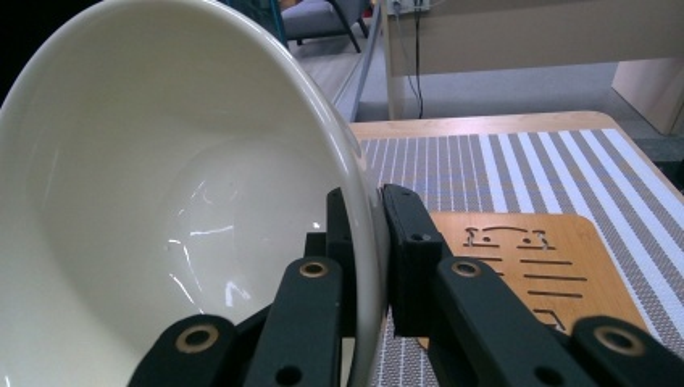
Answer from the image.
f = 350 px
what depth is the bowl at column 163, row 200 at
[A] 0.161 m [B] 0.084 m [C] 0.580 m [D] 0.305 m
A
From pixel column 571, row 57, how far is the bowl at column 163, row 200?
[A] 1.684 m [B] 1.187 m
A
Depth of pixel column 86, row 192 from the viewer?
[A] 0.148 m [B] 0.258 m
A
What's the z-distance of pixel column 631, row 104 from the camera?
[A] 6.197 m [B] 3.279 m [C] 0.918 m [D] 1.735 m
D
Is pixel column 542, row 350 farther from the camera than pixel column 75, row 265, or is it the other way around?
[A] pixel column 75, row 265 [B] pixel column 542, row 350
A
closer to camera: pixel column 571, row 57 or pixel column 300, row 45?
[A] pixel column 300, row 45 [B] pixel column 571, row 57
B
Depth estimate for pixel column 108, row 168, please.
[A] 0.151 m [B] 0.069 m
A
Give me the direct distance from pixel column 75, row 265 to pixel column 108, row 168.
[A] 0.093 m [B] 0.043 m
B
